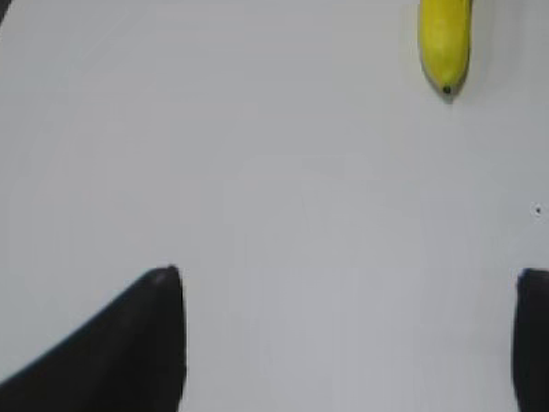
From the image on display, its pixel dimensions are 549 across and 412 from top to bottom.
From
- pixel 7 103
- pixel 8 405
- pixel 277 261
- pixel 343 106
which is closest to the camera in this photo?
pixel 8 405

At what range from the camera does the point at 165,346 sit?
11.3 centimetres

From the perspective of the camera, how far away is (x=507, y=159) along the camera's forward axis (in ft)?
1.268

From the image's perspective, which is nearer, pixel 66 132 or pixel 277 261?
pixel 277 261

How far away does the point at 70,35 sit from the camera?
0.492 meters

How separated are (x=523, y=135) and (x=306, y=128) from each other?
0.132 metres

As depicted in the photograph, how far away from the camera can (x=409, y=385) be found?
0.336m

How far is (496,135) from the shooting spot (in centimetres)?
39.6

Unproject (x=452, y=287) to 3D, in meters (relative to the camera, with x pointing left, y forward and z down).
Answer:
(-0.093, 0.355, 0.043)

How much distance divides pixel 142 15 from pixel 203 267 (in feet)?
0.688

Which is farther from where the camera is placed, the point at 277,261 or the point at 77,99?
the point at 77,99

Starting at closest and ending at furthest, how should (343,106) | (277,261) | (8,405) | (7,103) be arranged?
(8,405) < (277,261) < (343,106) < (7,103)

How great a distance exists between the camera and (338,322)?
1.170 feet

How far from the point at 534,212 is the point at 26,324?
0.282m

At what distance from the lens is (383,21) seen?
1.487ft

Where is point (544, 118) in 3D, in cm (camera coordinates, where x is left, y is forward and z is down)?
(-16.3, 39.6, -5.2)

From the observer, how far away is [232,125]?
1.409 feet

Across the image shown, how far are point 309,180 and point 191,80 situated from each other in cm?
11.6

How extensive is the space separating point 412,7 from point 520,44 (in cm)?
7.9

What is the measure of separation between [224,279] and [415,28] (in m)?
0.213

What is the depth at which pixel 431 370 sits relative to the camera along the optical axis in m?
0.337

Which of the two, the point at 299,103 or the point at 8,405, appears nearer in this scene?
the point at 8,405

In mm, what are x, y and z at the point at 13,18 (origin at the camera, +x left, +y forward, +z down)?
(193, 510, -139)
